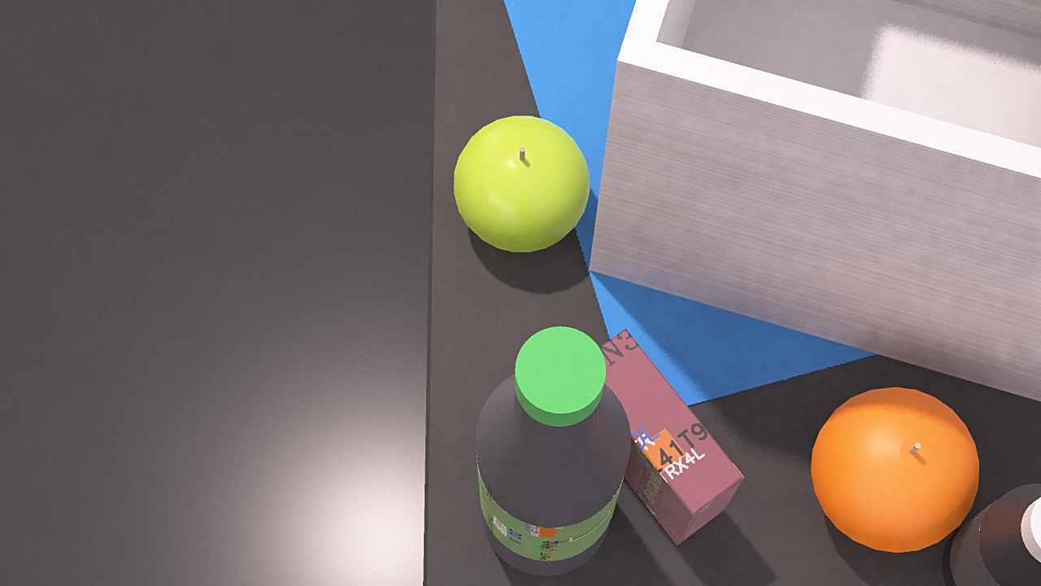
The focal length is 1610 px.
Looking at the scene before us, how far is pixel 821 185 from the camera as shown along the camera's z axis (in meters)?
0.625

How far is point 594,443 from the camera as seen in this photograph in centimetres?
58.3

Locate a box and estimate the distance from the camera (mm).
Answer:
(667, 444), 689 mm

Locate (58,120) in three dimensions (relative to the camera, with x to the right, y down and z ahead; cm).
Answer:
(-48.0, -17.9, 167.1)

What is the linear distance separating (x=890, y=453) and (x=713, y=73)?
0.206m

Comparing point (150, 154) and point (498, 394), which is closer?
point (498, 394)

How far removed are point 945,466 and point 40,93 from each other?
123.6 centimetres

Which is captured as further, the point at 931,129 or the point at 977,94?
the point at 977,94

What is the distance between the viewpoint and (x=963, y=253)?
64.3cm

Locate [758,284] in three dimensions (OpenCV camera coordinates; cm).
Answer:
(10.9, -0.4, 73.9)

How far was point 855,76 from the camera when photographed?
0.821m

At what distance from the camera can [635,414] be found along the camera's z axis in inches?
27.30

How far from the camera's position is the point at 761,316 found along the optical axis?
77.5 centimetres

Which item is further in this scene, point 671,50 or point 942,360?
point 942,360

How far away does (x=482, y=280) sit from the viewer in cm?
78.8

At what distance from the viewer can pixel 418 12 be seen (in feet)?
5.629

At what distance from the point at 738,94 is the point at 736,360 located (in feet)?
0.732
